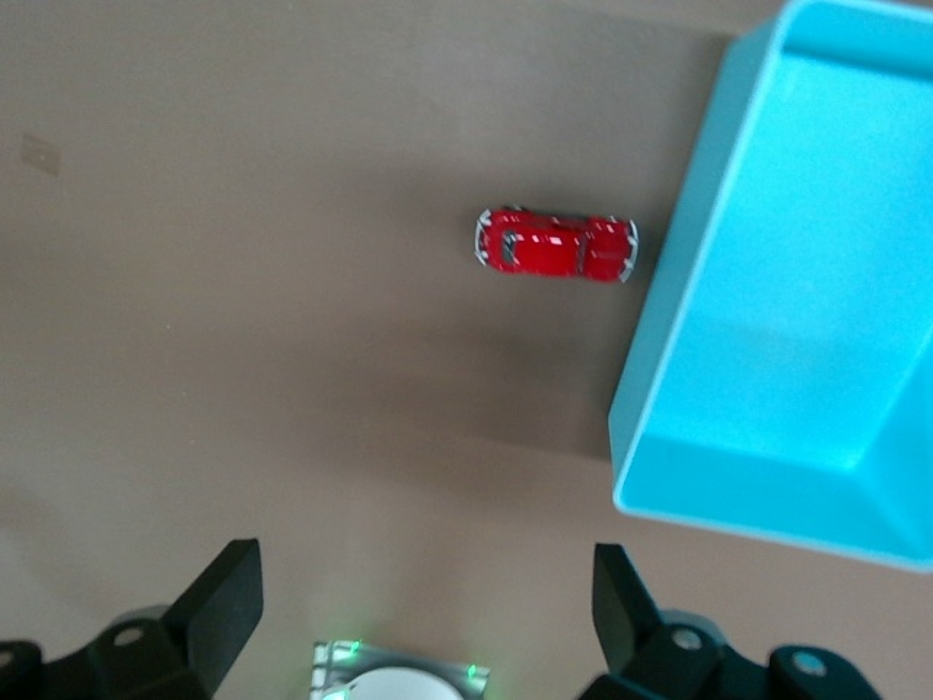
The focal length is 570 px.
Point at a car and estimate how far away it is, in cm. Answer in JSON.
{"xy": [556, 248], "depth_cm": 39.3}
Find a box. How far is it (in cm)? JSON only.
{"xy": [758, 366], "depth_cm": 45.5}
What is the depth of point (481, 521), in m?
0.54
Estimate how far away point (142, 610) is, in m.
0.62
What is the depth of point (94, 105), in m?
0.41
